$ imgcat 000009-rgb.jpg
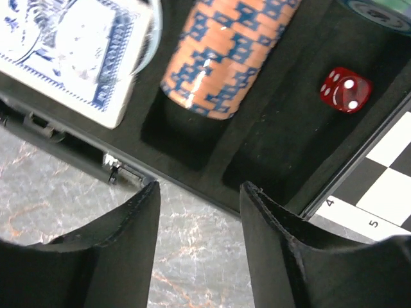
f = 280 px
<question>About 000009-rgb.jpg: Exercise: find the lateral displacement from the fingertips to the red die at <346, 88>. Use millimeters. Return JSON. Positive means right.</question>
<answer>{"right_mm": 71}</answer>
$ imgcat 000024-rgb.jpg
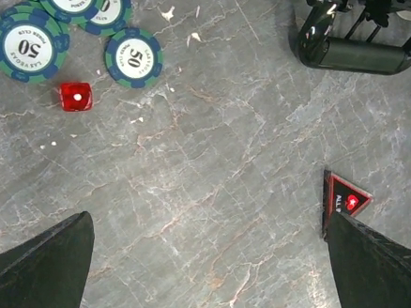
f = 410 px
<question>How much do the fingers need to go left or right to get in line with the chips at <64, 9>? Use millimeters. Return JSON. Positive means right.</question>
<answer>{"right_mm": -89}</answer>
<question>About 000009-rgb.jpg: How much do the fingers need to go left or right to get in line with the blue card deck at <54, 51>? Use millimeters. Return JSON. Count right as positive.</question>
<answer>{"right_mm": -71}</answer>
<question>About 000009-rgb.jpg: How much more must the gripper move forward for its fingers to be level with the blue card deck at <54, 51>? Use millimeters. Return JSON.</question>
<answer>{"estimate_mm": 43}</answer>
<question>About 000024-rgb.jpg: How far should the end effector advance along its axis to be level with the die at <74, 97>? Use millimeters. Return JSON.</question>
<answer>{"estimate_mm": 114}</answer>
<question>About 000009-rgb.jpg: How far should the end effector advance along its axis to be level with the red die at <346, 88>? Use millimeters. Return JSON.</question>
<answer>{"estimate_mm": 27}</answer>
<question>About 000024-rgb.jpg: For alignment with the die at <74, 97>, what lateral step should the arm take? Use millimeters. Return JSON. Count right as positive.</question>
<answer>{"right_mm": -84}</answer>
